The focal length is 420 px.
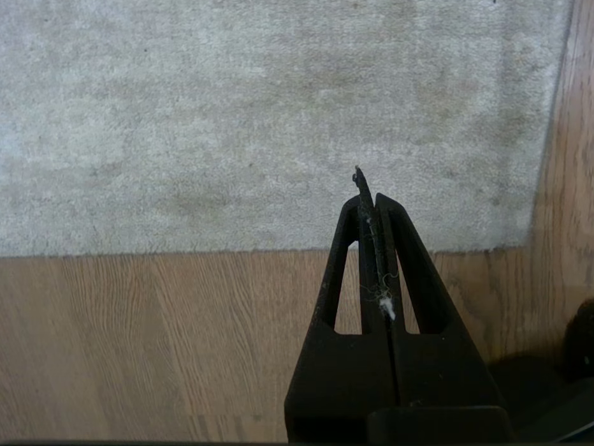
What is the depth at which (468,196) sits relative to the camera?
1.528 ft

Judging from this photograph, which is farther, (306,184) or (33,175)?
(33,175)

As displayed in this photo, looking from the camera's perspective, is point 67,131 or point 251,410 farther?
point 251,410

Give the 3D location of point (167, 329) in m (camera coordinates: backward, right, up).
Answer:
(-0.603, -0.182, -0.151)

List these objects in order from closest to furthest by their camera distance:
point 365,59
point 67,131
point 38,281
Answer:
point 365,59, point 67,131, point 38,281

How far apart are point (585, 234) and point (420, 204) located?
218mm

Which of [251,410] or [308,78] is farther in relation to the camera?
[251,410]

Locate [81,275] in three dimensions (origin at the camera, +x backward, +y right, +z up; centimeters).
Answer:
(-59.0, -29.2, -7.2)

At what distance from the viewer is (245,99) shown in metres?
0.465

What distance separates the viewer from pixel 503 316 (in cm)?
53.8

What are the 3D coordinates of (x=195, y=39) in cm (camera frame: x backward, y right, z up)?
(-44.9, -10.6, 19.3)

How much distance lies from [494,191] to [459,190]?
4.2cm

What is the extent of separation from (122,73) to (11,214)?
0.814ft

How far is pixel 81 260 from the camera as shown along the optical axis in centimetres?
58.0

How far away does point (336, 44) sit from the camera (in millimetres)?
433

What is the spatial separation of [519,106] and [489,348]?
0.333 m

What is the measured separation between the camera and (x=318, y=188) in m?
0.492

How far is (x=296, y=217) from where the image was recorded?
0.507m

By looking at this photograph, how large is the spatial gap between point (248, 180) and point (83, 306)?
1.043ft

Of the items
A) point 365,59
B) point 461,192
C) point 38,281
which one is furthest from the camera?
point 38,281

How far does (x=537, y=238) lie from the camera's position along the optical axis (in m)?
0.493

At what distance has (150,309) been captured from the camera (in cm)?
59.3

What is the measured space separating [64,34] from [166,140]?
0.479ft
